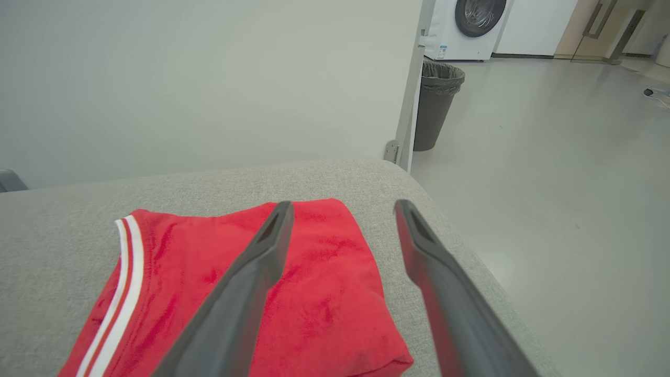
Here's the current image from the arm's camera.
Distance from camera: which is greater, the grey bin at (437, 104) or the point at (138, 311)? the grey bin at (437, 104)
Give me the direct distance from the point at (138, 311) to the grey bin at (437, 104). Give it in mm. around 1117 mm
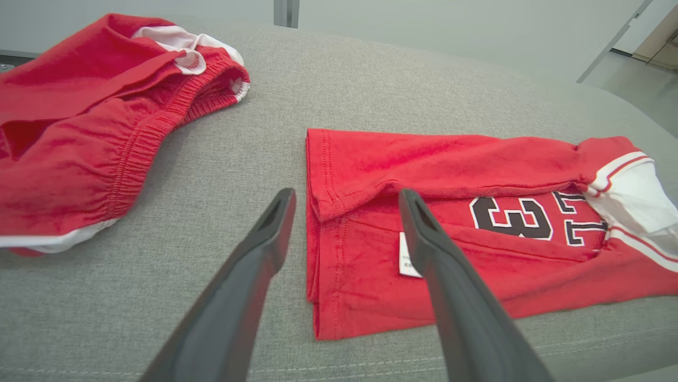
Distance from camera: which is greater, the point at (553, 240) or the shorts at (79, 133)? the point at (553, 240)
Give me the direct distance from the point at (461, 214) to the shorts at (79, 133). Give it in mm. around 270 mm
